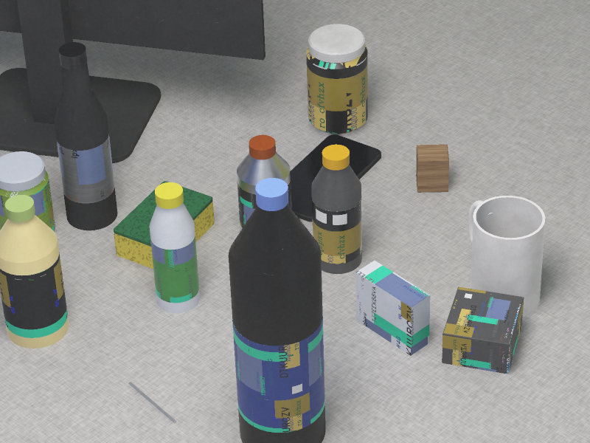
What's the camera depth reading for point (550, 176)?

The depth is 2.25 m.

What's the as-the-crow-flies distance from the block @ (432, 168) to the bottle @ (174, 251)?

Straight line: 0.36 m.

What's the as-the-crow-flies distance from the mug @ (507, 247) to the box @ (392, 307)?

Somewhere around 0.14 m.

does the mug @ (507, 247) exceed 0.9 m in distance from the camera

yes

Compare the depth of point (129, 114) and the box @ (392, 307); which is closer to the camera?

The box @ (392, 307), I think.

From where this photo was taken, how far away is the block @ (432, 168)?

Maybe 2.21 m.

